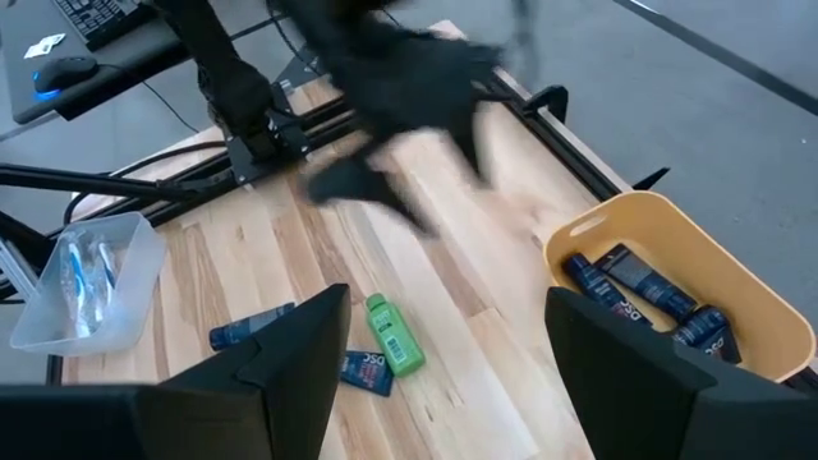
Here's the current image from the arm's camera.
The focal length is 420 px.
Input: Which side of the photo is the yellow bin at x=637, y=219 not on, left or right?
Output: Left
Input: Would cropping away the right half of this picture keep the part of the yellow bin at x=637, y=219 in view?
Output: No
